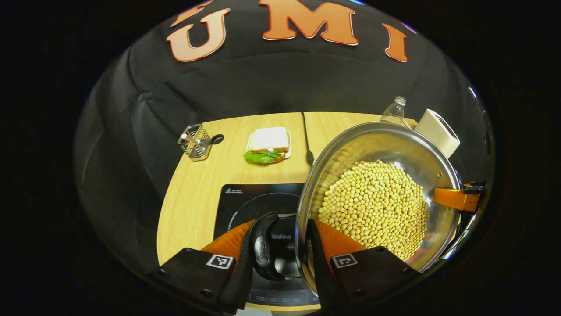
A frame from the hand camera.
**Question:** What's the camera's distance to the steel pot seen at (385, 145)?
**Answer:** about 17.4 cm

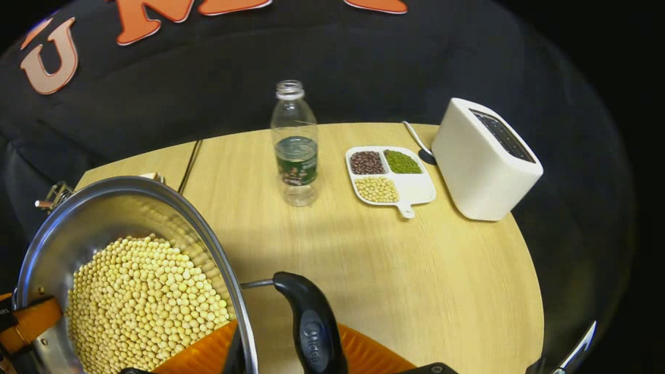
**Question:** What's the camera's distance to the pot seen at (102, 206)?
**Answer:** about 12.7 cm

